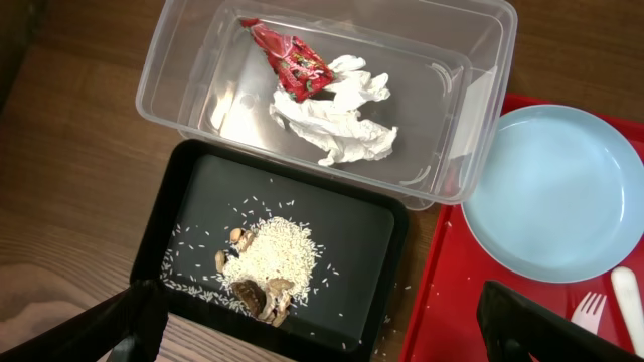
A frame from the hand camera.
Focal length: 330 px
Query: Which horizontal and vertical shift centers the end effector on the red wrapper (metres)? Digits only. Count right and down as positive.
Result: (-0.019, -0.019)
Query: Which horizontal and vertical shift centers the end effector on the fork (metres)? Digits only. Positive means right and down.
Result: (0.273, 0.198)
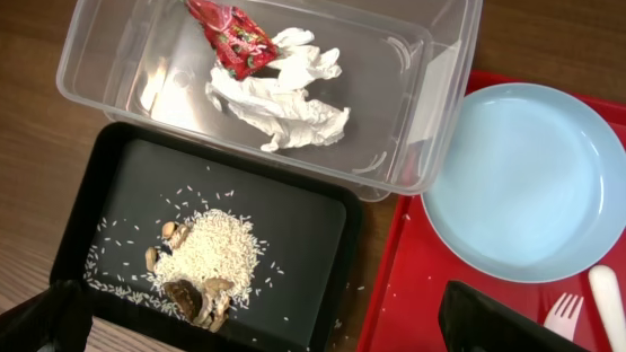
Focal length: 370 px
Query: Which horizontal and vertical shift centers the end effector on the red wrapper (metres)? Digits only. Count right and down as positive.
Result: (-0.019, -0.019)
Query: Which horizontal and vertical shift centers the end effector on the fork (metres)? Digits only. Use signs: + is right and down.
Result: (0.273, 0.198)
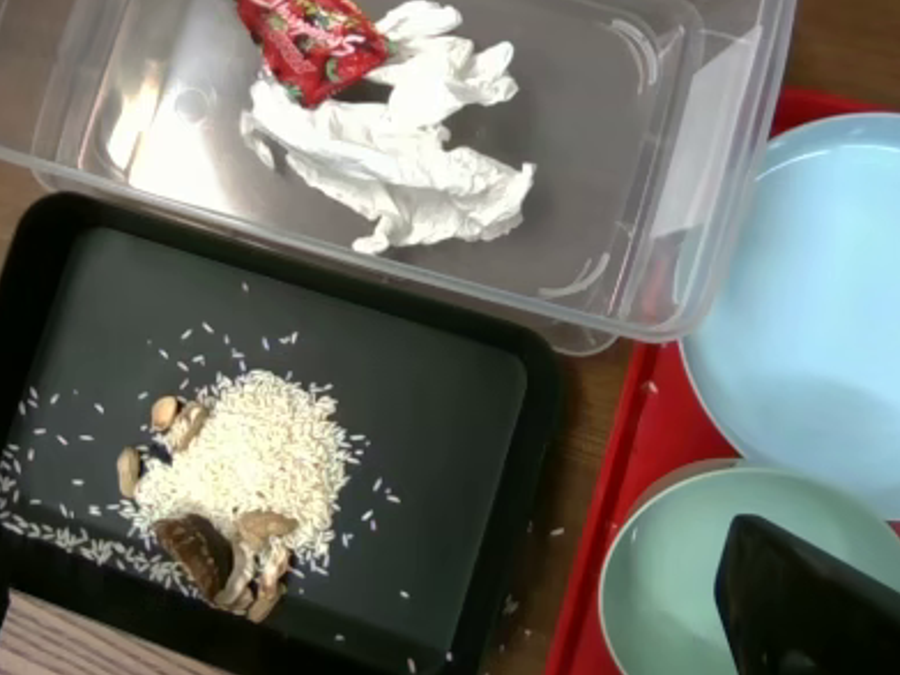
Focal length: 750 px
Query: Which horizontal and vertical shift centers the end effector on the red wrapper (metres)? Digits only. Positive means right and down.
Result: (-0.022, -0.022)
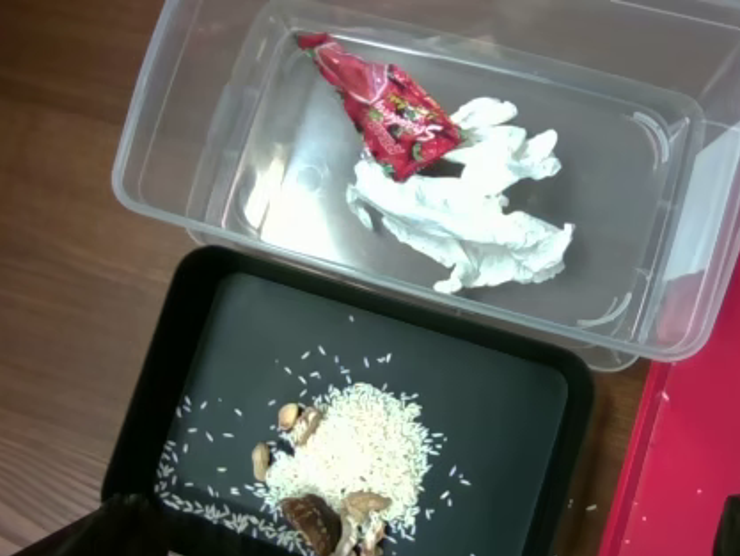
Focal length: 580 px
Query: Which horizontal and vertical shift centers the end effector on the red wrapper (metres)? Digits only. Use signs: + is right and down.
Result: (-0.019, -0.018)
